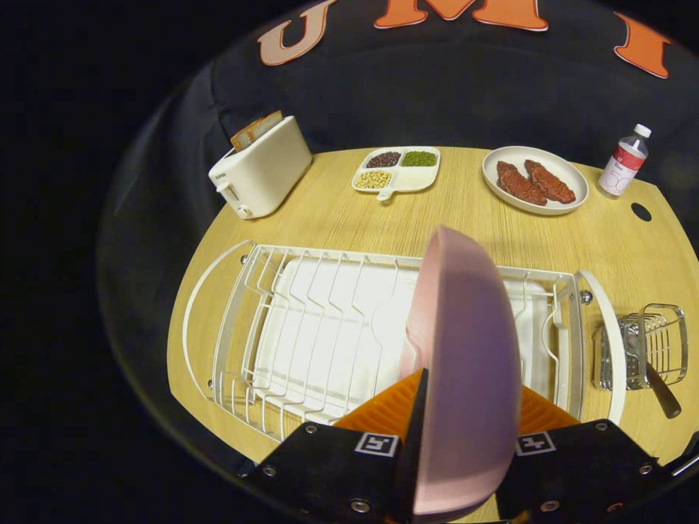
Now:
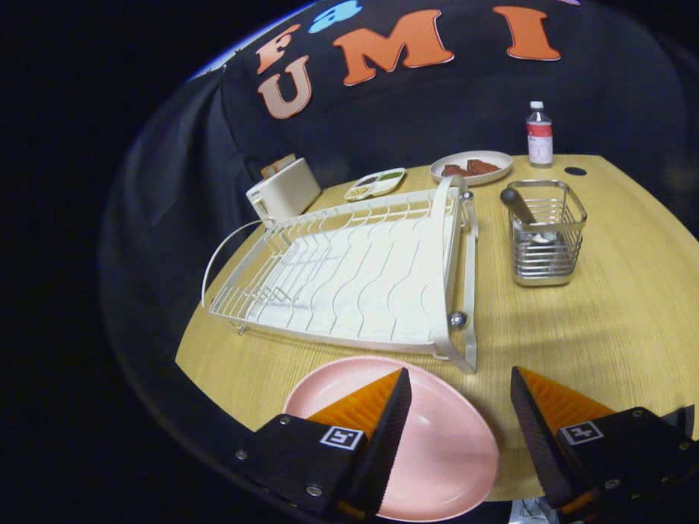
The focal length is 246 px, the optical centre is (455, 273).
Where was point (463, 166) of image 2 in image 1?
[522, 169]
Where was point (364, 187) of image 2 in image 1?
[382, 173]
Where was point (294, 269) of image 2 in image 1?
[301, 327]
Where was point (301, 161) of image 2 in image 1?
[289, 121]
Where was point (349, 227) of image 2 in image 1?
[373, 262]
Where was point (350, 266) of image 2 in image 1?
[396, 348]
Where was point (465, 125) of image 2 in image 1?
[529, 109]
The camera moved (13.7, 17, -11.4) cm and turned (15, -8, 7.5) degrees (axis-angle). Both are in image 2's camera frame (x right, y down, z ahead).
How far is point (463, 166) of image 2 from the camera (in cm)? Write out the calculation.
Same point in image 1: (522, 169)
Lens distortion: too large to triangulate
Estimated depth ≈ 54.8 cm
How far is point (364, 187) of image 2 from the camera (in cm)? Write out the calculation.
Same point in image 1: (382, 173)
Lens distortion: too large to triangulate
Estimated depth ≈ 55.1 cm
